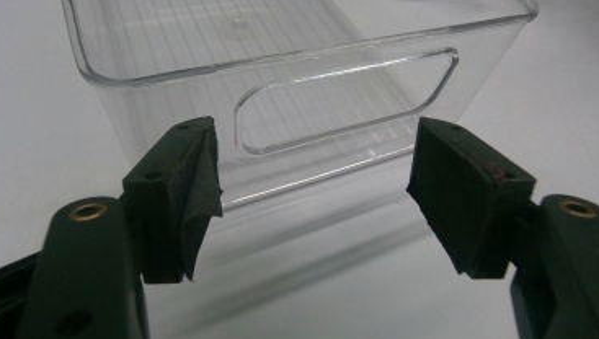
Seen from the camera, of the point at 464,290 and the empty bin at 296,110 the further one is the empty bin at 296,110.
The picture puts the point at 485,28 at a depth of 124 millimeters.
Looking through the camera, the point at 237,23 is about 234 millimeters away.
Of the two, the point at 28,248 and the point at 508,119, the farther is the point at 508,119.
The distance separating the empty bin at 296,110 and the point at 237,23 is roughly 85 millimeters.
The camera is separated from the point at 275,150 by 142 millimeters.
